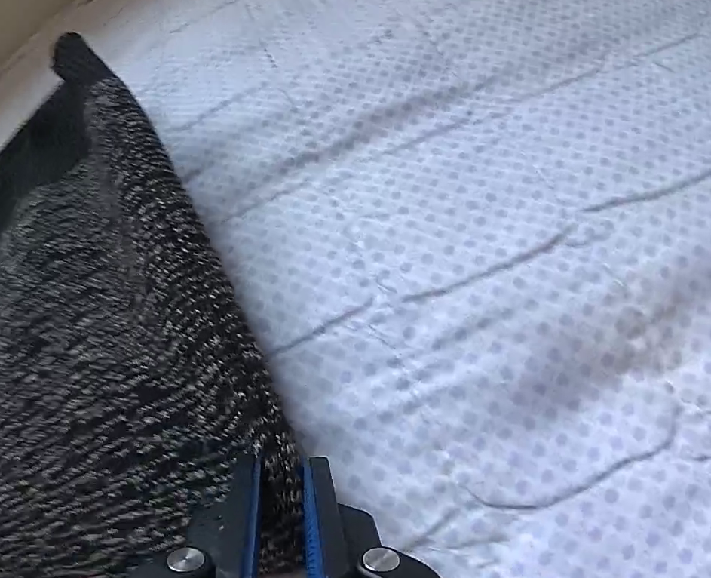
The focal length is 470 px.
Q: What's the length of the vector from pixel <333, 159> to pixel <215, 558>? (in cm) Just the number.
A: 15.2
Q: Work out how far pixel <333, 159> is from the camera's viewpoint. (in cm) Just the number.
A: 18.3
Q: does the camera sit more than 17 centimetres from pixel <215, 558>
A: nope
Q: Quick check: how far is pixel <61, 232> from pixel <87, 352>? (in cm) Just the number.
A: 6.6
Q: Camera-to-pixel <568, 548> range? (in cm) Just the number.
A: 10.0
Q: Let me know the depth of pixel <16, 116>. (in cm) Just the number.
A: 41.9
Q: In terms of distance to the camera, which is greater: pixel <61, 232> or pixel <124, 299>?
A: pixel <61, 232>
